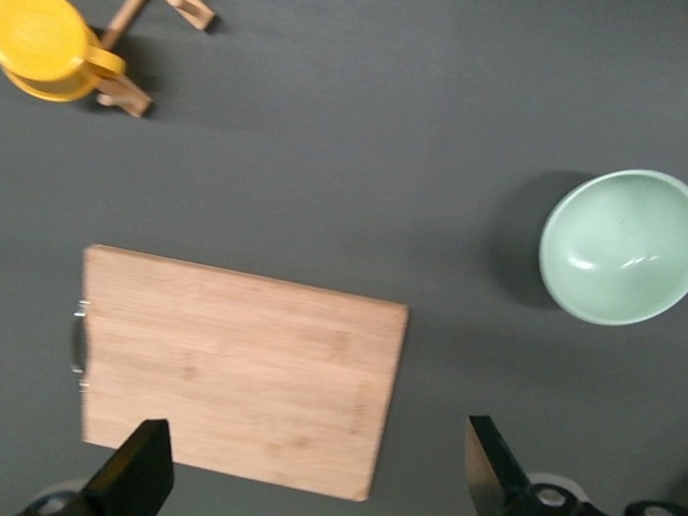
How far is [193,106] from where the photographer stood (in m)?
0.48

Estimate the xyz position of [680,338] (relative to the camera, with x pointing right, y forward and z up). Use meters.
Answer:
(0.331, 0.488, -0.080)

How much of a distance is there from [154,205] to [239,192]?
0.293 feet

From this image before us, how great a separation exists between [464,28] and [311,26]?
0.438ft

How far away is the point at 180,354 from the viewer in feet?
1.77

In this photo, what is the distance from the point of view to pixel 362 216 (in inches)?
19.24

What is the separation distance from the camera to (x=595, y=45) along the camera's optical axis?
0.43m

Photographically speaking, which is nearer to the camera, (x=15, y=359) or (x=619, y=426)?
(x=619, y=426)

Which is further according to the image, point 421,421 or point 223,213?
point 421,421

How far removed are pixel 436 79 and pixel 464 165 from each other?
0.265ft

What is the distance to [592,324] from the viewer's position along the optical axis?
0.49 m

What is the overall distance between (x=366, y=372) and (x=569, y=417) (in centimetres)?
21.9

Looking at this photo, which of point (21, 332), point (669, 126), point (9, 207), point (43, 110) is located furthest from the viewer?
point (21, 332)

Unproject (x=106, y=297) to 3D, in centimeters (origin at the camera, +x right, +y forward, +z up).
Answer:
(-24.9, 53.1, -4.1)

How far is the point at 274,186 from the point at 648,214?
34.4cm

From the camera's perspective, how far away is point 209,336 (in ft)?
1.74

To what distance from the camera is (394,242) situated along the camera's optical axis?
19.40 inches

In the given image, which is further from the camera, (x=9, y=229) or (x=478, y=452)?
(x=9, y=229)

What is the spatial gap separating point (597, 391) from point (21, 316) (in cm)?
62.3

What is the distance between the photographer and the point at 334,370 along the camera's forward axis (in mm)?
523

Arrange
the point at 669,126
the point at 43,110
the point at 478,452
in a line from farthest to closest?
1. the point at 43,110
2. the point at 669,126
3. the point at 478,452

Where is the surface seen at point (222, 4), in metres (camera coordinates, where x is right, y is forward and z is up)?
(-0.108, 0.451, 0.226)

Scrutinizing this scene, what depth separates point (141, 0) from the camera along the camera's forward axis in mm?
450
